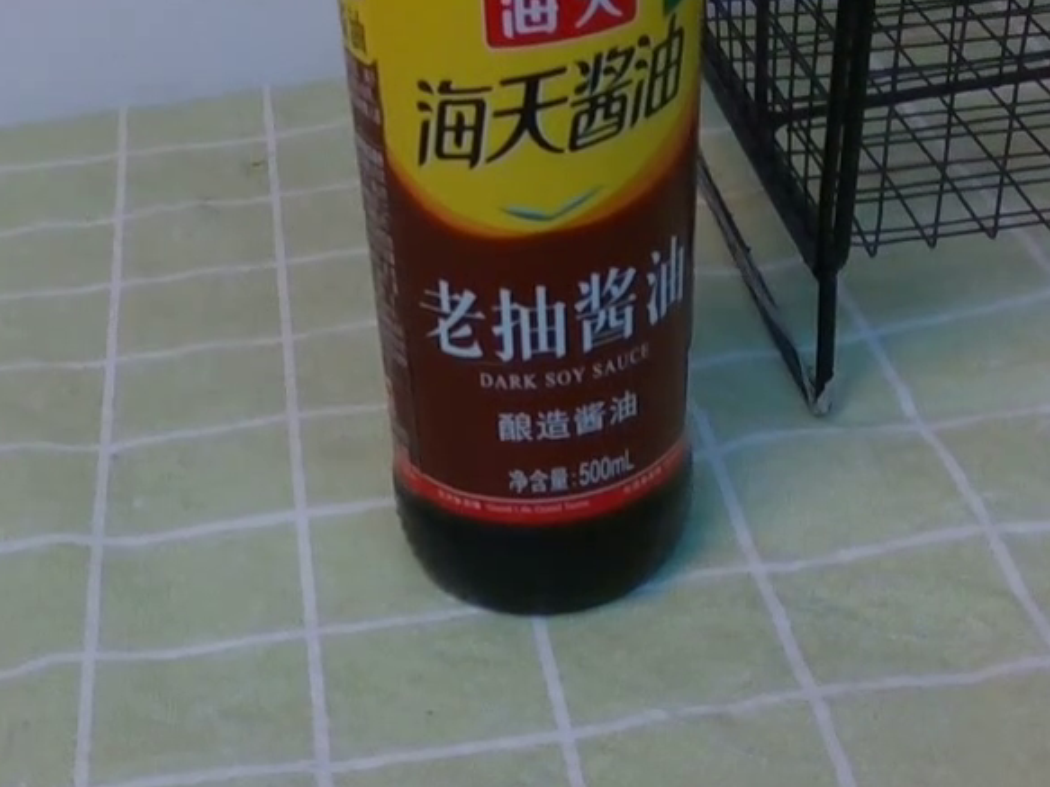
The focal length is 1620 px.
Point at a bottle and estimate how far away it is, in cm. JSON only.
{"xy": [521, 47], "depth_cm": 25.6}
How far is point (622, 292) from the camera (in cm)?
29.0
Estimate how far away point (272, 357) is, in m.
0.427
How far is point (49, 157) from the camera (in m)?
0.531
